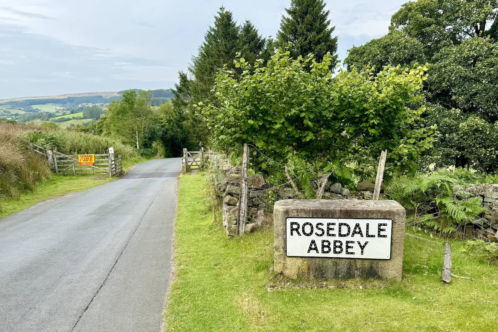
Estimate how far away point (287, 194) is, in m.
7.47
